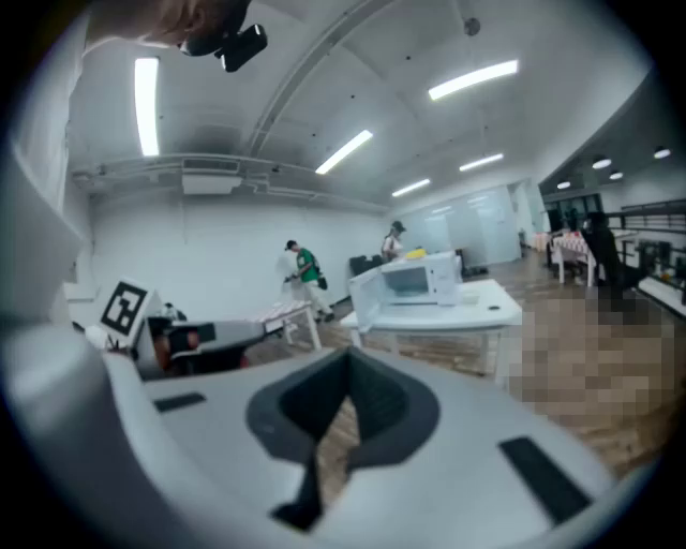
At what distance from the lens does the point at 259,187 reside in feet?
9.614

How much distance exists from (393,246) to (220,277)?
3.084 metres

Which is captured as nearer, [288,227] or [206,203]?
[206,203]

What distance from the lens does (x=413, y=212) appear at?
584.2cm

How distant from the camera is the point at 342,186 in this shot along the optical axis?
4.798 meters

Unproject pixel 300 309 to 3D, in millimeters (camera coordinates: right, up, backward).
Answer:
(-476, -412, -1614)

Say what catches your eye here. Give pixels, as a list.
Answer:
- microwave (426, 279)

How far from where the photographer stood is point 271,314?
1.499 meters

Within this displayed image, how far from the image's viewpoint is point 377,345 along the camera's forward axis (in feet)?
6.212

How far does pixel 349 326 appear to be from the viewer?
90.1 centimetres

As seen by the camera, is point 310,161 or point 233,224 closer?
point 233,224

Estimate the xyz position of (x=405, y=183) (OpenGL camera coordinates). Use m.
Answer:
(2.183, 3.172, -5.360)

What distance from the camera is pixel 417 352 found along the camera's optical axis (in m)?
1.540

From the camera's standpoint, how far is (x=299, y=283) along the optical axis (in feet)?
11.899

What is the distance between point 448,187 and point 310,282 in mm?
5464

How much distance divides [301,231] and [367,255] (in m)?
2.523

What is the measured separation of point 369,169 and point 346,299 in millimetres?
4193

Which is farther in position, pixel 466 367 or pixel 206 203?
pixel 206 203
